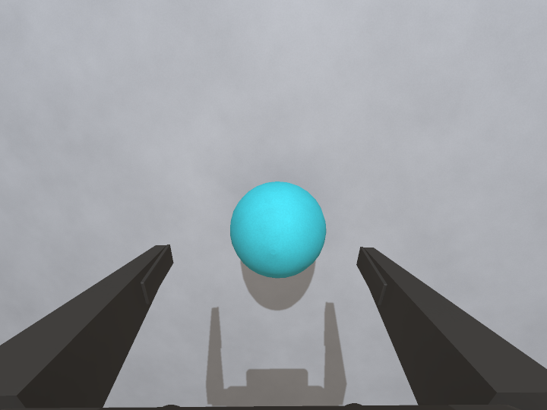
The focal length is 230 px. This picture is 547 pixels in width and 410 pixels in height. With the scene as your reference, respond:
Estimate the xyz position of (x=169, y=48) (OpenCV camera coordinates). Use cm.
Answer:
(-7.6, -11.4, 16.8)

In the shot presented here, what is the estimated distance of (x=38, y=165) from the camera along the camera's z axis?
20.6 centimetres

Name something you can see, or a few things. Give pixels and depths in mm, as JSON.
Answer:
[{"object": "ball", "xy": [277, 229], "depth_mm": 131}]

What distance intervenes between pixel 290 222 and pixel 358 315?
0.148 metres

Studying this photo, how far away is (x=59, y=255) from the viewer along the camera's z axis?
0.234 meters

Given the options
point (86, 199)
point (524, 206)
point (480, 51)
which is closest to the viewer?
point (480, 51)

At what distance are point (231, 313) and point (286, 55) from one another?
0.234m

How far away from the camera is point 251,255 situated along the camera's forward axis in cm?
13.9

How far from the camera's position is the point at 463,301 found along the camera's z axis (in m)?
0.205

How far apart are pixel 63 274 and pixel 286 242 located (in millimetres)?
258

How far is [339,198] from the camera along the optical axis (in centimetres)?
18.8

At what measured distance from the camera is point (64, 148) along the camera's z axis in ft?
0.653

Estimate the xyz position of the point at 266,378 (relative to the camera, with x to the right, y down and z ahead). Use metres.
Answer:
(-0.008, 0.194, 0.257)

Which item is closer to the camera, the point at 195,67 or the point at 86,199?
the point at 195,67

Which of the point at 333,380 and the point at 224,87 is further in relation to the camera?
the point at 333,380

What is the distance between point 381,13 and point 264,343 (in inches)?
11.69

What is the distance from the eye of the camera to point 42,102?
189 millimetres

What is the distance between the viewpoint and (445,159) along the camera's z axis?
17.1cm
